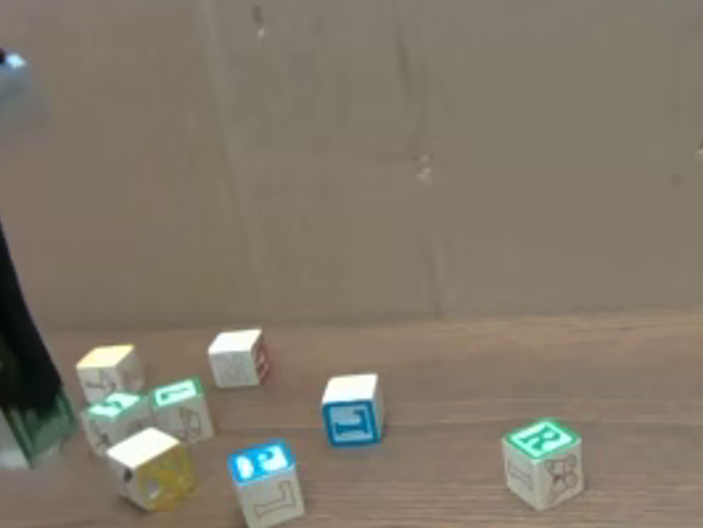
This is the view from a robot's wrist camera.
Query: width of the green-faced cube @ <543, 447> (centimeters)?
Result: 3.7
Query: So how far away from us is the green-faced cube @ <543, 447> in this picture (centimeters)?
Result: 41.6
